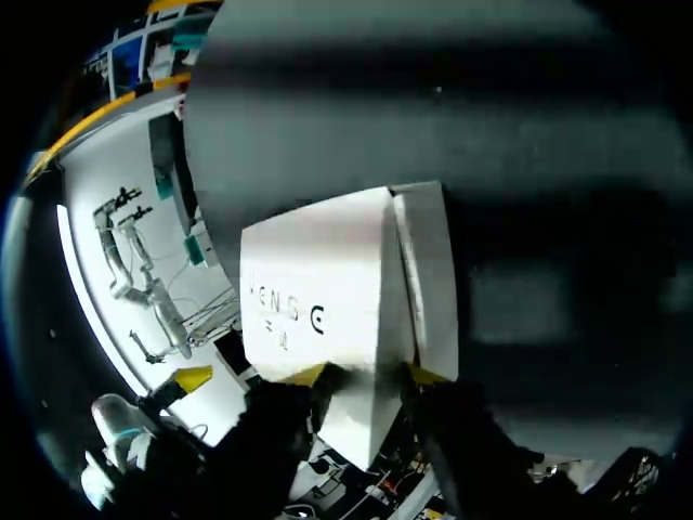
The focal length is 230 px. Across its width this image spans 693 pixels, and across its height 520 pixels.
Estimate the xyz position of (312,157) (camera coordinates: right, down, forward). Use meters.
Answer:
(-0.038, -0.092, 0.153)

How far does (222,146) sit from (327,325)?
13.20 inches

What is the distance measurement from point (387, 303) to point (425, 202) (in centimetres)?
4.7

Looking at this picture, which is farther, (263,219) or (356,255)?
(263,219)

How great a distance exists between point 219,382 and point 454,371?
11.744 feet

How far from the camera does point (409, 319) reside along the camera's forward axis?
106mm

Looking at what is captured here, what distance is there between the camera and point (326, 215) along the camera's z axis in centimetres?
11.1

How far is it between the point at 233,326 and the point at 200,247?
111.5 cm

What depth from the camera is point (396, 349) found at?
0.104 metres

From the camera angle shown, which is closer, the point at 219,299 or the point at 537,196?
the point at 537,196

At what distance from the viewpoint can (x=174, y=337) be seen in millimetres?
1115

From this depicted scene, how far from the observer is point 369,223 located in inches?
3.58

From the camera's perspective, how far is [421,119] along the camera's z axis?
9.1cm

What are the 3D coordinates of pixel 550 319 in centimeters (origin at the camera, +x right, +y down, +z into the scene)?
(10.2, 2.2, 9.0)

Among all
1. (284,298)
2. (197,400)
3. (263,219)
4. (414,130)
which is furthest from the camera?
(197,400)

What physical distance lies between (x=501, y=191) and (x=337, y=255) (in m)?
0.084

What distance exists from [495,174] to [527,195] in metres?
0.018

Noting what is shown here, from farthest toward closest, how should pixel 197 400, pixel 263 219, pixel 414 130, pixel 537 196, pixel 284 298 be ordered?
1. pixel 197 400
2. pixel 263 219
3. pixel 284 298
4. pixel 414 130
5. pixel 537 196

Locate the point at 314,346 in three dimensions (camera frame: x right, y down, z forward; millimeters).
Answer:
(-28, 40, 126)

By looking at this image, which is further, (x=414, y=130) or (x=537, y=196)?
(x=414, y=130)

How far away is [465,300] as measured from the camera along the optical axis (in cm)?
12.6

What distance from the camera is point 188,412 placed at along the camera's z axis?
7.036ft

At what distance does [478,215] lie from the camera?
98 mm
